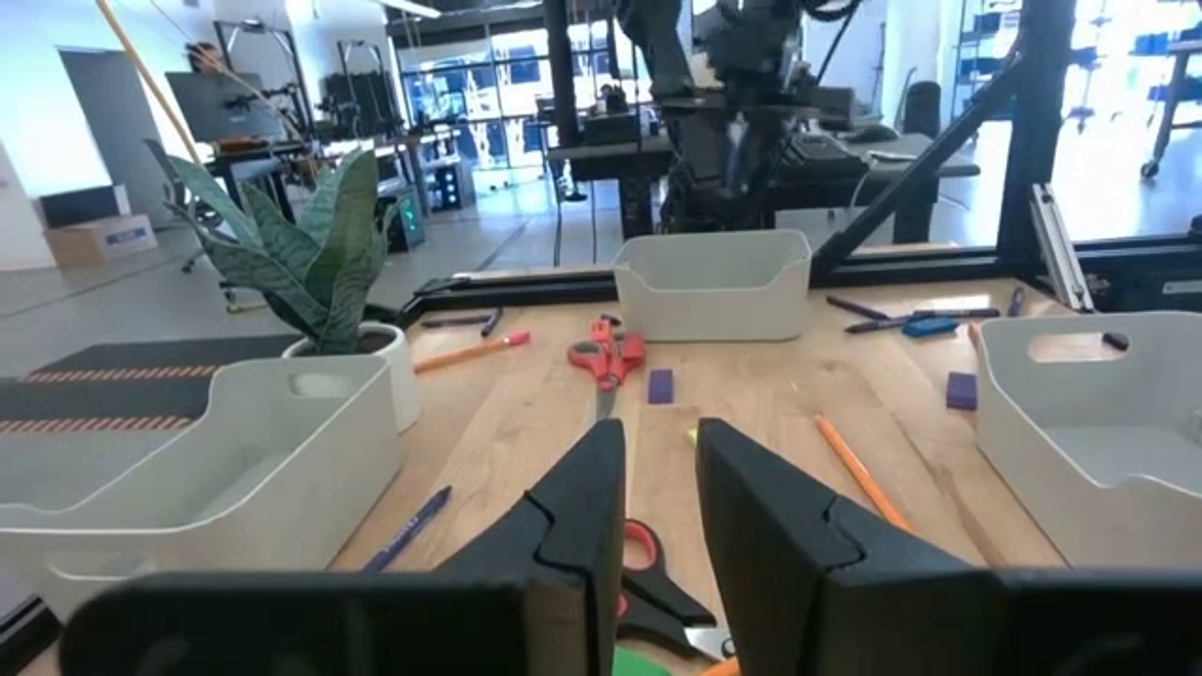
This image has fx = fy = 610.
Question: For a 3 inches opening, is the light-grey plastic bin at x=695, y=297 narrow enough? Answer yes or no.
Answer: No.

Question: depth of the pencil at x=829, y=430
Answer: About 16.8 inches.

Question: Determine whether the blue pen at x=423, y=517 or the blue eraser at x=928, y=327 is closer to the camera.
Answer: The blue pen.

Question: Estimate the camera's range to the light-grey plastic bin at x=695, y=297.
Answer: About 22.4 inches.

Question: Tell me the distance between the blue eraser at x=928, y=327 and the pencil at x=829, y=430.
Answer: About 9.0 inches.

